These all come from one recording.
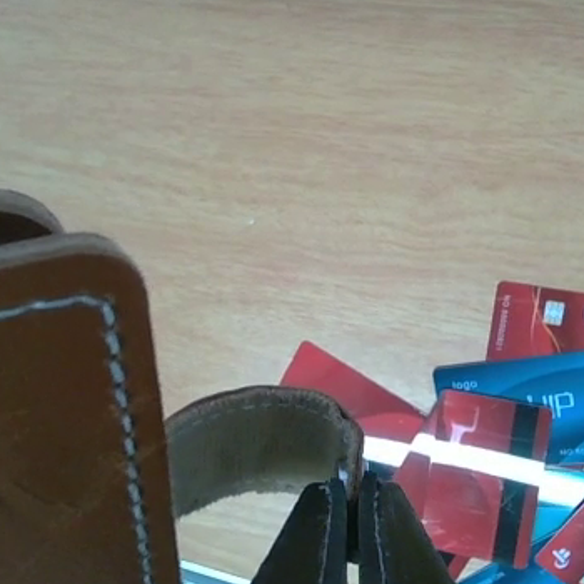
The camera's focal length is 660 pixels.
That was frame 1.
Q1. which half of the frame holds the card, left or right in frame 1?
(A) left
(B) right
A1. (B)

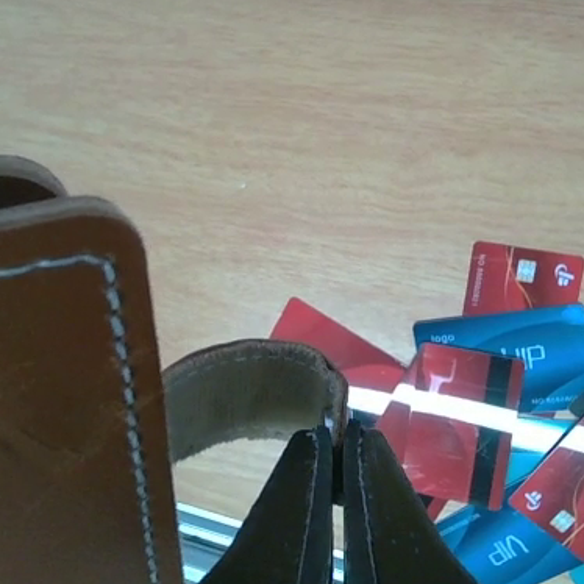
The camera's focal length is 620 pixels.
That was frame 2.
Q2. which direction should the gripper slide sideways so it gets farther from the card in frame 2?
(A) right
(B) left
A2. (B)

